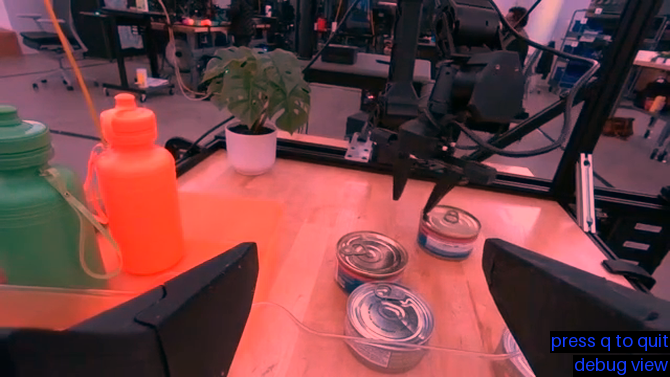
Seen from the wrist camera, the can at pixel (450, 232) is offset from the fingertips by 14 cm to the right.
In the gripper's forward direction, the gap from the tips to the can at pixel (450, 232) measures 32 cm.
